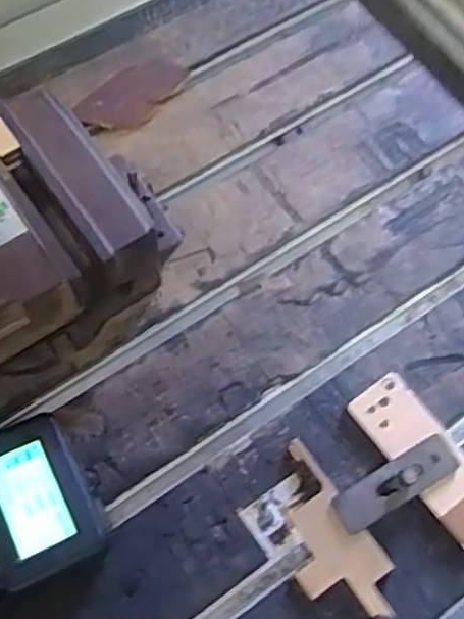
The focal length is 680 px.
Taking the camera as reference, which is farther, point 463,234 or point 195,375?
point 463,234

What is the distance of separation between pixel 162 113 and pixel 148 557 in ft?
1.26

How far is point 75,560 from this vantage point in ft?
1.46

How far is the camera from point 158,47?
25.82 inches

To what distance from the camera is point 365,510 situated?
18.95 inches

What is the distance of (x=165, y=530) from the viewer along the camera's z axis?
482 millimetres

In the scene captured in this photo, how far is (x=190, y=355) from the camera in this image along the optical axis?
0.53 meters

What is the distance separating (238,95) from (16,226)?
280 millimetres

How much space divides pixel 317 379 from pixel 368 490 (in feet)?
0.32

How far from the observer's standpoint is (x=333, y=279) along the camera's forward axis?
0.57 meters

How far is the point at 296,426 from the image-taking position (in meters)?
0.52

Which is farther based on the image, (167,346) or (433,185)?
(433,185)

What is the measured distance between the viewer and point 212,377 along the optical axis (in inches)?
20.87

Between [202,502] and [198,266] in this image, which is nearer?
[202,502]

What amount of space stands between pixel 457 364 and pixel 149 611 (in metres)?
0.30

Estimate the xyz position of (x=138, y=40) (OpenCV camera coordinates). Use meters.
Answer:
(-0.089, -0.254, 0.658)

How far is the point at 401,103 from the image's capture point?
25.51 inches

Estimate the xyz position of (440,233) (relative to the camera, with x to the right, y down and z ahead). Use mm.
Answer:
(181, -66, 598)

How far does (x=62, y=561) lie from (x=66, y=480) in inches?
2.12

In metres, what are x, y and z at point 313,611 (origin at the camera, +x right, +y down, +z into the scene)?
(0.058, 0.214, 0.471)

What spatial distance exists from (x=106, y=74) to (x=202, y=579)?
450 millimetres

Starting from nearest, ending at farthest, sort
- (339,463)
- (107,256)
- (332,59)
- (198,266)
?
(107,256), (339,463), (198,266), (332,59)

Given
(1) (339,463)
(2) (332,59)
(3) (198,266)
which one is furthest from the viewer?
(2) (332,59)
